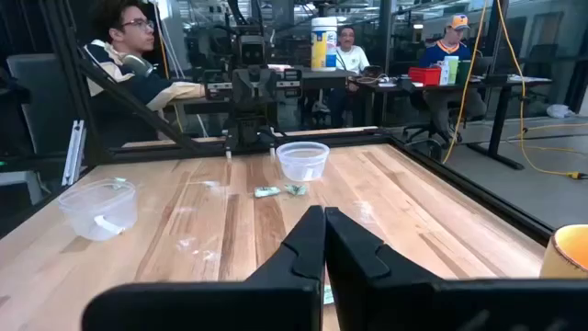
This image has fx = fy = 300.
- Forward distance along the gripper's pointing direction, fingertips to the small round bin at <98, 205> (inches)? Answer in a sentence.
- Moving straight along its axis, the tool tip reaches the level of the small round bin at <98, 205> after 10.0 inches.
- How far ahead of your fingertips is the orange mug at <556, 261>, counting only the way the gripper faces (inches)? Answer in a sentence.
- In the gripper's forward direction, the gap from the tips to the orange mug at <556, 261> measures 3.2 inches.
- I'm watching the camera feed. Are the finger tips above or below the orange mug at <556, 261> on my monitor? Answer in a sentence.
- The finger tips appear above the orange mug at <556, 261> in the shot.
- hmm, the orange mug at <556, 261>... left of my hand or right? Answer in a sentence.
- To line up with the orange mug at <556, 261>, the gripper must shift right.
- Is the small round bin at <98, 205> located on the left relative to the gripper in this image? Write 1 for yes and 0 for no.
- 1
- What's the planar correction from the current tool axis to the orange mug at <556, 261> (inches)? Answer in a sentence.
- In gripper coordinates, pointing the fingers straight at the orange mug at <556, 261> calls for a shift of 6.9 inches to the right and 3.3 inches down.
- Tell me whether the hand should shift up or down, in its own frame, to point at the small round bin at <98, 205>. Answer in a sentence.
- To aim directly at the small round bin at <98, 205>, the end effector must shift, in its own frame, down.
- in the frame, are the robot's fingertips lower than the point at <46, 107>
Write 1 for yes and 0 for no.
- 1.
